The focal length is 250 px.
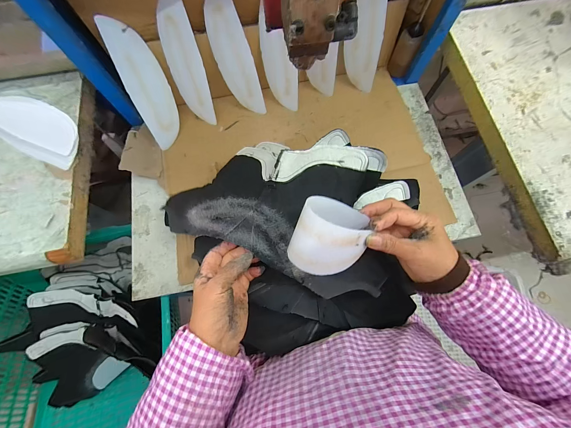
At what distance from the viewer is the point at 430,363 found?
10.08 inches

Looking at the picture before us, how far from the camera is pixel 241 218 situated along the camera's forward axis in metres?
0.352

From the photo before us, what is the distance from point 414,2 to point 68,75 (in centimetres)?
73.5

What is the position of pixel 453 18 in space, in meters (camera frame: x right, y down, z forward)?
(0.300, -0.349, 0.446)

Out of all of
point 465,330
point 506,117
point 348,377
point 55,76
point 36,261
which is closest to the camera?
point 348,377

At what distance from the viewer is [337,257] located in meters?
0.277

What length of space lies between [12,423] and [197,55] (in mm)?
893

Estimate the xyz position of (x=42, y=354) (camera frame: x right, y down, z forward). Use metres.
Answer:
(-0.544, 0.314, 0.560)

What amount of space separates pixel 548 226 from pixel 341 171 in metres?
0.366

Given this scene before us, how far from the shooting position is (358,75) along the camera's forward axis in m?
0.542

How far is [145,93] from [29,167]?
0.834 ft

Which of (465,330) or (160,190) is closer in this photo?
(465,330)

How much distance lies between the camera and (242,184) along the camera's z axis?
0.406 m

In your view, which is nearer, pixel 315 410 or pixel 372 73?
pixel 315 410

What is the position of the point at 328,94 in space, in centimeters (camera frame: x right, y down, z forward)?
(9.6, -26.5, 55.6)

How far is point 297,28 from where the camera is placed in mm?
172

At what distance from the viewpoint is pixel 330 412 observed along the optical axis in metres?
0.214

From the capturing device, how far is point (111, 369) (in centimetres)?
65.9

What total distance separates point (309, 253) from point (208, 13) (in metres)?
0.444

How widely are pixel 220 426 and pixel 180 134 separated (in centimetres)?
49.7

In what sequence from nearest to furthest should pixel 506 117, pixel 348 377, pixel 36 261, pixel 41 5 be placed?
pixel 348 377 → pixel 41 5 → pixel 36 261 → pixel 506 117

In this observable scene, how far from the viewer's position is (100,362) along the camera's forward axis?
2.049 feet

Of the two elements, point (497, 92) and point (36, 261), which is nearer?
point (36, 261)
